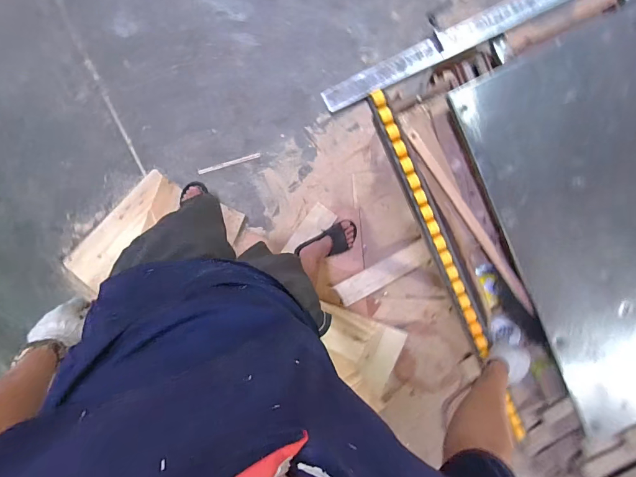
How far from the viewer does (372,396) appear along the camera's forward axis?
4.524ft

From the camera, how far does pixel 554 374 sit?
2.562 feet

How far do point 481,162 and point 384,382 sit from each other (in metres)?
1.003

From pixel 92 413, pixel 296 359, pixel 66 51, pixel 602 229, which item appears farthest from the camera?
pixel 66 51

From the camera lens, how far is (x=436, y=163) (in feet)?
2.477

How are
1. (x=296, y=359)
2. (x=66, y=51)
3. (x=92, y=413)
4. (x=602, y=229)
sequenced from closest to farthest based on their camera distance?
(x=92, y=413)
(x=296, y=359)
(x=602, y=229)
(x=66, y=51)

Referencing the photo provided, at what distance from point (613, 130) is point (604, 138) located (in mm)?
27

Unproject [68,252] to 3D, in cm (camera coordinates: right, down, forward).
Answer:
(-90.6, 5.1, 141.6)

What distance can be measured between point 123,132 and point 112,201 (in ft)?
0.834

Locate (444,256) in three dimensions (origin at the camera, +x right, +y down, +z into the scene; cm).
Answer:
(26.3, 3.8, 72.7)

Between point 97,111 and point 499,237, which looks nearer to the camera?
point 499,237

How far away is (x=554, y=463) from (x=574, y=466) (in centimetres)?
6.7

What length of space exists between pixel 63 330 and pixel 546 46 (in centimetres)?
97.7

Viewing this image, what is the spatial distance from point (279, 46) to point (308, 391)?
1296 mm

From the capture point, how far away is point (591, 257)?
704 mm

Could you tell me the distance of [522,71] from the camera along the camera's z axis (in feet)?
2.160

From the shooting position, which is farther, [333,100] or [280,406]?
[333,100]

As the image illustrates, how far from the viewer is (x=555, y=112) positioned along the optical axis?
0.663 metres

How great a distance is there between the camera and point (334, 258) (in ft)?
4.454

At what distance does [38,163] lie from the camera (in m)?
1.377

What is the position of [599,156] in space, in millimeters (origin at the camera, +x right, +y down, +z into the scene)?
(557, -163, 670)

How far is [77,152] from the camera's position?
4.516 ft

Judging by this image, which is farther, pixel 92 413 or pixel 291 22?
pixel 291 22
